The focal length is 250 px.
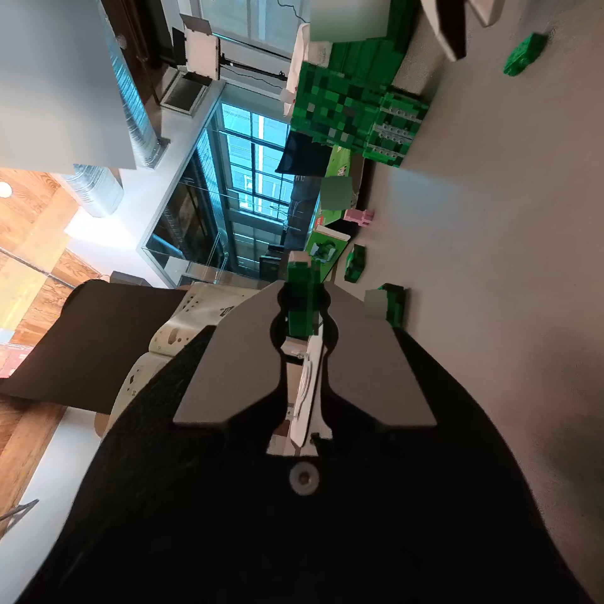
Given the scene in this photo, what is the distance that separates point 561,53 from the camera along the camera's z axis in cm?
12.4

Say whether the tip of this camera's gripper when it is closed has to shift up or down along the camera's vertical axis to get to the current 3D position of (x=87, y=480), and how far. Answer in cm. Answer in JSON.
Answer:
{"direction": "down", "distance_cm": 4.6}

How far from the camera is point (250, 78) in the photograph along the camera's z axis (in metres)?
3.624

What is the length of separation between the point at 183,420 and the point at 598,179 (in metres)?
0.160

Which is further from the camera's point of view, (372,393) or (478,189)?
(478,189)

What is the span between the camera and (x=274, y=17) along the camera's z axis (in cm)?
319.9

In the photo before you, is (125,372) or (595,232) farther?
(125,372)

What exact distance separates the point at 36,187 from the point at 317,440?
377.3cm

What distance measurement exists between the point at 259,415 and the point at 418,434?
40 millimetres

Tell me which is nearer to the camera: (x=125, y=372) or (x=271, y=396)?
(x=271, y=396)

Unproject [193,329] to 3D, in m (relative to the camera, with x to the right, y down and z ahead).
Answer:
(-0.212, 0.053, 0.497)

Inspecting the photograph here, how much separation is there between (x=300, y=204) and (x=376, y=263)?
4.037 meters

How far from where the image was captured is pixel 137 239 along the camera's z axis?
276.2 cm

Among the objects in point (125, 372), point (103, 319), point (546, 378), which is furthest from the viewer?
point (103, 319)

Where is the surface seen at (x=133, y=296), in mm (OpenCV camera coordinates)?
(-405, -13, 611)

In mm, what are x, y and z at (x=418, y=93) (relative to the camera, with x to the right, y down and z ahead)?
(148, -265, 321)

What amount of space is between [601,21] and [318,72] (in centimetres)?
24.2

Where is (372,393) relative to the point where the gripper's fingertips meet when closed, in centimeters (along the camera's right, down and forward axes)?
(1.9, 3.4, -7.3)

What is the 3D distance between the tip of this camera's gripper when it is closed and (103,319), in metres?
0.632

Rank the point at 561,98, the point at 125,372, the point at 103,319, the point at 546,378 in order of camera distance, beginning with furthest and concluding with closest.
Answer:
the point at 103,319, the point at 125,372, the point at 561,98, the point at 546,378

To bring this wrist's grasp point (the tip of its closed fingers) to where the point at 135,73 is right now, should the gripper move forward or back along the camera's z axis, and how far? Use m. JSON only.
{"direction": "forward", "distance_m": 2.921}

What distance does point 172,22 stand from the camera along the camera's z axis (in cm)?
319.4

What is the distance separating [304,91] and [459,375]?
0.330 metres

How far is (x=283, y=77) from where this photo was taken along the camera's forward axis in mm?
1591

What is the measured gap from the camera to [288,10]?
3112mm

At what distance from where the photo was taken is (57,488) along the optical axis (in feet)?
9.875

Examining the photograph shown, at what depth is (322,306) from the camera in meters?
0.126
